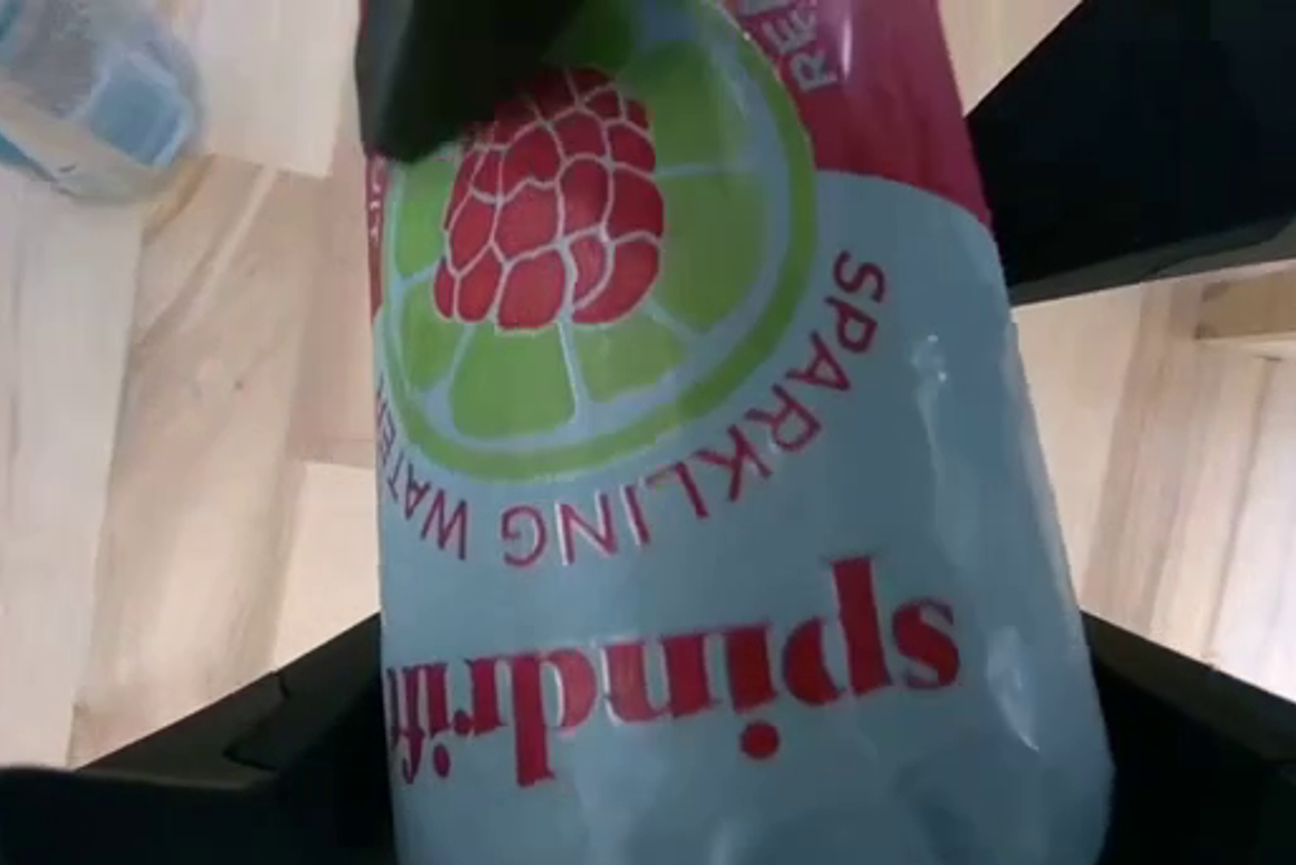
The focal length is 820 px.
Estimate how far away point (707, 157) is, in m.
0.063
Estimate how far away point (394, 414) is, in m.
0.073
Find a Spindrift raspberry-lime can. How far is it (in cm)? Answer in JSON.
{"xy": [737, 682], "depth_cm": 5.8}
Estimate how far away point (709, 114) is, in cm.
6.3
